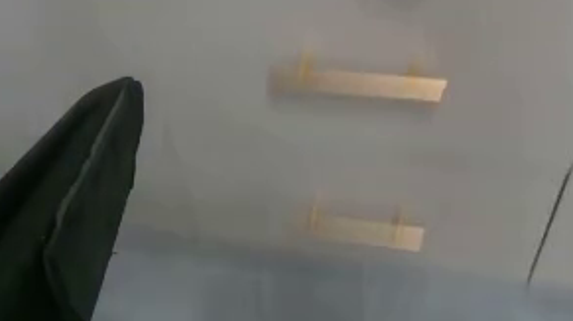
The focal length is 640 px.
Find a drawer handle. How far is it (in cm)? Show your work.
Position in the image: (381, 233)
Edges: (308, 217), (423, 233)
Size in pixels = √((423 − 308)² + (233 − 217)²) = 116 px
True size ≈ 12.9 cm
Depth = focal length × true size ÷ size in pixels = 640 × 12.9 ÷ 116 = 71.2 cm
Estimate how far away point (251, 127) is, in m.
0.629
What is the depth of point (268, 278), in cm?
87.0
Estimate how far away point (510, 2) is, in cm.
48.8
